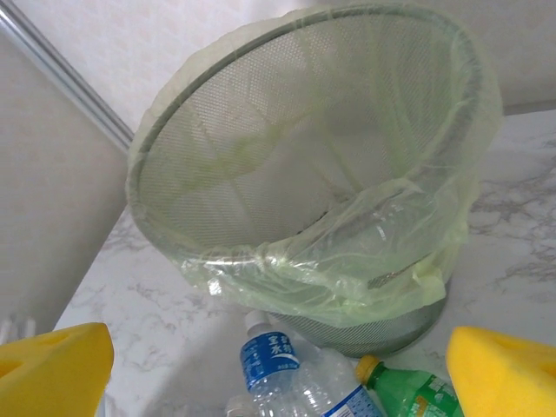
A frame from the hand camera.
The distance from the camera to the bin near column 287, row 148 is 42.0 cm.
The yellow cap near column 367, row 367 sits 34.3 cm from the camera.
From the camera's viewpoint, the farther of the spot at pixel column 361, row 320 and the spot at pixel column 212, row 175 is the spot at pixel column 212, row 175.
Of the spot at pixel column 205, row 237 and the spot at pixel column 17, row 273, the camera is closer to the spot at pixel column 205, row 237.
